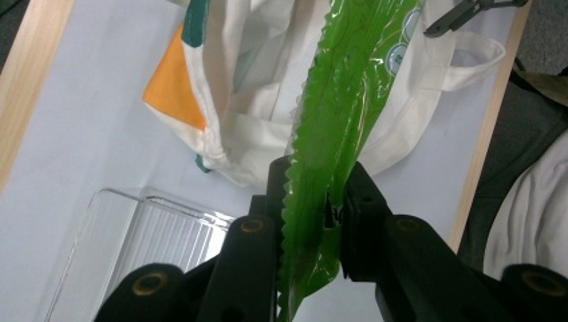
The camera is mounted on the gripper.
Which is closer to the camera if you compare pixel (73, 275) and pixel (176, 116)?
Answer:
pixel (176, 116)
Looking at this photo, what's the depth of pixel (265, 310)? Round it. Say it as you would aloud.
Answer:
five centimetres
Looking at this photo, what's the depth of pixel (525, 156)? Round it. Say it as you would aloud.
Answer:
forty-three centimetres
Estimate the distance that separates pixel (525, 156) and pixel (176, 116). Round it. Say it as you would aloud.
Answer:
forty-eight centimetres
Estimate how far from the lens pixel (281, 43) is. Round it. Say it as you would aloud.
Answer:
thirty-one centimetres
